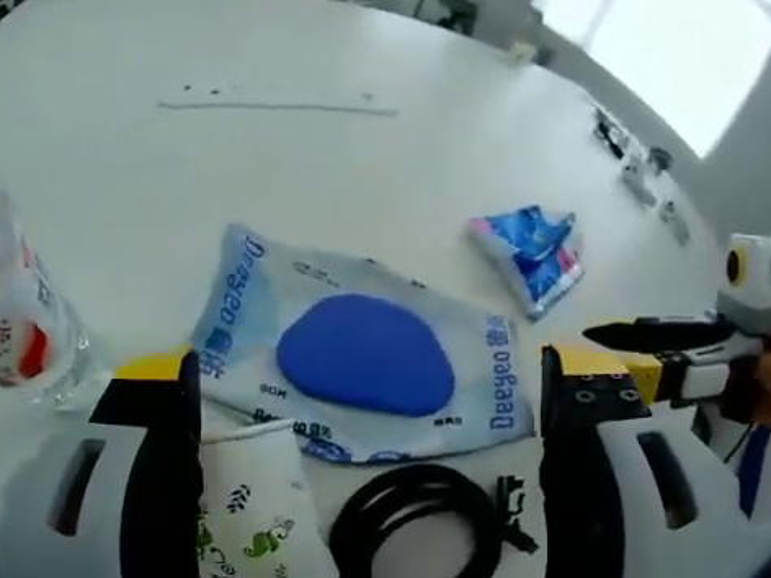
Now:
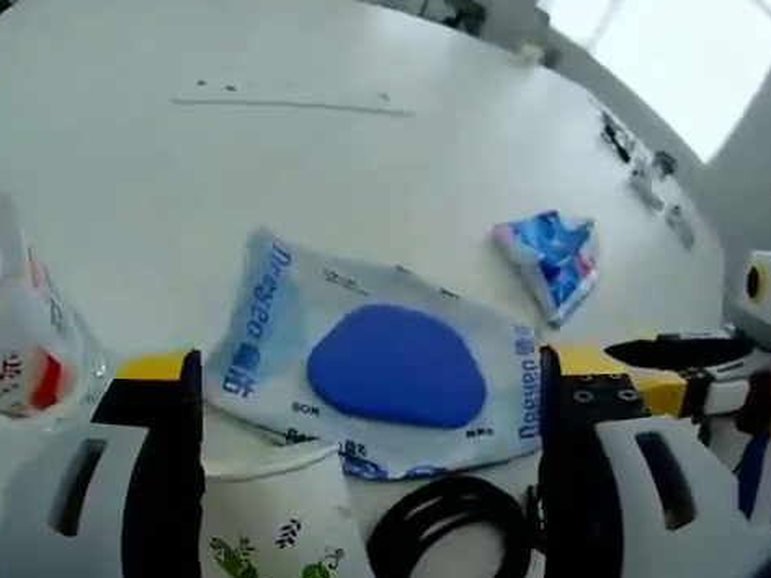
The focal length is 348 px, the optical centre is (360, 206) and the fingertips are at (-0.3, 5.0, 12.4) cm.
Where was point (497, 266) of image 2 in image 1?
[473, 260]
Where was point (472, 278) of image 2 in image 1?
[445, 270]
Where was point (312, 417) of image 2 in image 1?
[279, 398]
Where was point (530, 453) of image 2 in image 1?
[500, 443]
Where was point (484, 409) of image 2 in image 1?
[452, 398]
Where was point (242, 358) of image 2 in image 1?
[215, 342]
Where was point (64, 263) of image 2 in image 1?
[54, 255]
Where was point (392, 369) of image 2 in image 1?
[359, 356]
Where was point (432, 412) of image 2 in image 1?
[398, 399]
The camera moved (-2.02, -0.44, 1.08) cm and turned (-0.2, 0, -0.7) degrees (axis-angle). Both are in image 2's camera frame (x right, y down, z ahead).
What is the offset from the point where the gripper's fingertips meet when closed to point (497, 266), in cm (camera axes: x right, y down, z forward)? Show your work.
Match in image 1: (473, 260)
Lens distortion: too large to triangulate
Depth by eye ≈ 28.8 cm
Right of the camera ≈ 12.1 cm
Down from the camera ≈ 5.4 cm
Offset = (right, down, depth) - fingertips = (12.1, 5.4, 28.8) - (-0.3, 5.0, 12.4) = (12.4, 0.4, 16.4) cm
If I closed now, would that point be between the fingertips? no
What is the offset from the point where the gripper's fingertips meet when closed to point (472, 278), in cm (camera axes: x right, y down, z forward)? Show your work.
Match in image 1: (445, 270)
Lens distortion: too large to triangulate
Depth by eye ≈ 26.8 cm
Right of the camera ≈ 9.1 cm
Down from the camera ≈ 5.8 cm
Offset = (right, down, depth) - fingertips = (9.1, 5.8, 26.8) - (-0.3, 5.0, 12.4) = (9.4, 0.8, 14.4) cm
If I closed now, would that point be between the fingertips? no
